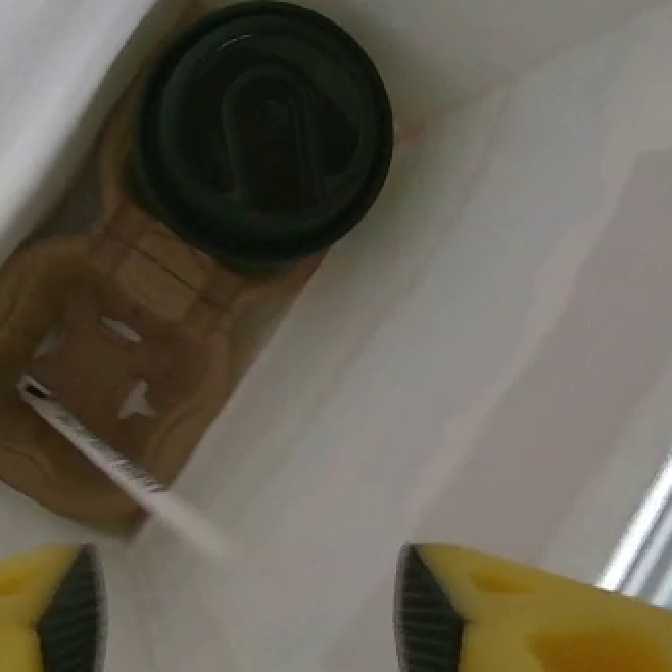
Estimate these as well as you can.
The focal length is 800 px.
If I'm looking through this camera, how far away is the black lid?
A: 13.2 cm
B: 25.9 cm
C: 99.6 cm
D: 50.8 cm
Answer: B
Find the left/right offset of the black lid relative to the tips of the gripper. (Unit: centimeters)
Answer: Right: 0.6 cm
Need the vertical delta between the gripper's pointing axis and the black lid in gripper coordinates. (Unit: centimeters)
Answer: Up: 0.4 cm
